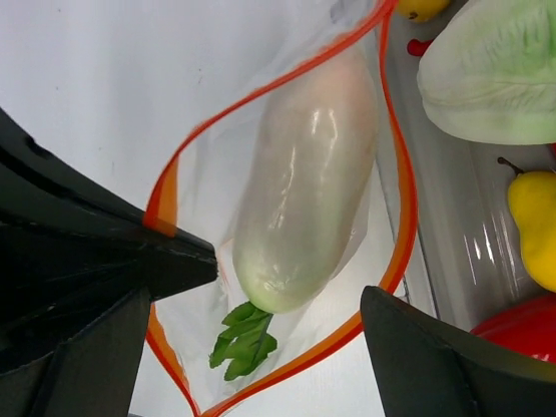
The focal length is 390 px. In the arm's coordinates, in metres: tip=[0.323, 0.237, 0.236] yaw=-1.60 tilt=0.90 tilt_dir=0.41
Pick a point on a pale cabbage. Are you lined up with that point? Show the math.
Pale cabbage: at (505, 70)
Going straight down, the gripper lands at: (291, 281)
Gap right in the picture ≈ 0.086 m
Gap up in the picture ≈ 0.103 m
Picture right, in the arm's axes = (cos(yaw), sin(yaw)) = (cos(-1.60), sin(-1.60)) = (-0.029, -1.000)
Picture up, in the arm's axes = (-sin(yaw), cos(yaw)) = (1.000, -0.029)
Move = gap right × picture right + gap up × picture up = 0.086 × (-0.029, -1.000) + 0.103 × (1.000, -0.029) = (0.101, -0.089) m
Target = tip + move = (0.323, 0.237) + (0.101, -0.089) = (0.424, 0.148) m
Distance to move = √(0.101² + (-0.089)²) = 0.135 m
Lined up (within 0.02 m)? 0.135 ≥ 0.02, so no
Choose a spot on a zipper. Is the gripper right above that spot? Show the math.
Zipper: at (405, 200)
Going straight down, the gripper lands at: (291, 281)
Gap right in the picture ≈ 0.025 m
Gap up in the picture ≈ 0.041 m
Picture right, in the arm's axes = (cos(yaw), sin(yaw)) = (cos(-1.60), sin(-1.60)) = (-0.029, -1.000)
Picture up, in the arm's axes = (-sin(yaw), cos(yaw)) = (1.000, -0.029)
Move = gap right × picture right + gap up × picture up = 0.025 × (-0.029, -1.000) + 0.041 × (1.000, -0.029) = (0.040, -0.026) m
Target = tip + move = (0.323, 0.237) + (0.040, -0.026) = (0.363, 0.211) m
Distance to move = √(0.040² + (-0.026)²) = 0.048 m
Lined up (within 0.02 m)? 0.048 ≥ 0.02, so no
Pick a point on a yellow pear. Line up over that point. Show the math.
Yellow pear: at (545, 241)
Going straight down, the gripper lands at: (291, 281)
Gap right in the picture ≈ 0.115 m
Gap up in the picture ≈ 0.012 m
Picture right, in the arm's axes = (cos(yaw), sin(yaw)) = (cos(-1.60), sin(-1.60)) = (-0.029, -1.000)
Picture up, in the arm's axes = (-sin(yaw), cos(yaw)) = (1.000, -0.029)
Move = gap right × picture right + gap up × picture up = 0.115 × (-0.029, -1.000) + 0.012 × (1.000, -0.029) = (0.009, -0.115) m
Target = tip + move = (0.323, 0.237) + (0.009, -0.115) = (0.332, 0.122) m
Distance to move = √(0.009² + (-0.115)²) = 0.115 m
Already lined up (within 0.02 m)? 0.115 ≥ 0.02, so no
